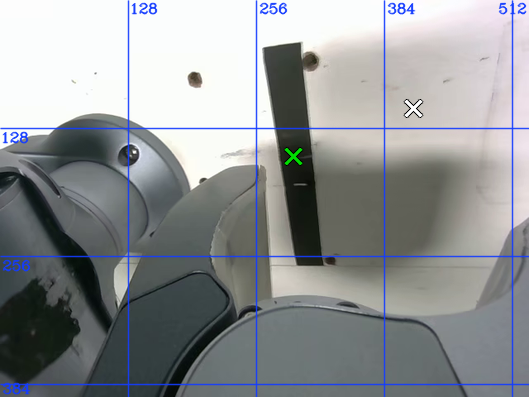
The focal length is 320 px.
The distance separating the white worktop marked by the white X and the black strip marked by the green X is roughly 3 inches.
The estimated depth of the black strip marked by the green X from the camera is 8 inches.
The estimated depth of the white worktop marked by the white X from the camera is 7 inches.
